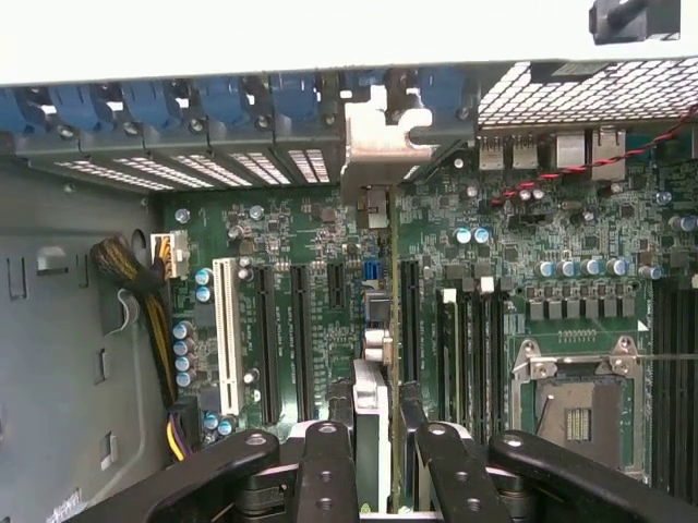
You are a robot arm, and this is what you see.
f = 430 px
From the camera, how far is the green motherboard near <317, 229>? Use a full sentence. Measured from the camera, the green motherboard near <317, 229> is 9.5 inches away.
At what distance from the camera does the spot at pixel <545, 409> appear? Use a full sentence. The depth of the spot at pixel <545, 409> is 9.6 inches.
How far from the camera would you say the spot at pixel <279, 499> is? Use a full sentence. The photo places the spot at pixel <279, 499> at a depth of 3.8 inches.
Q: distance between the green motherboard near <317, 229> and the spot at pixel <477, 201>? Use a full sentence. The distance from the green motherboard near <317, 229> to the spot at pixel <477, 201> is 3.5 inches.
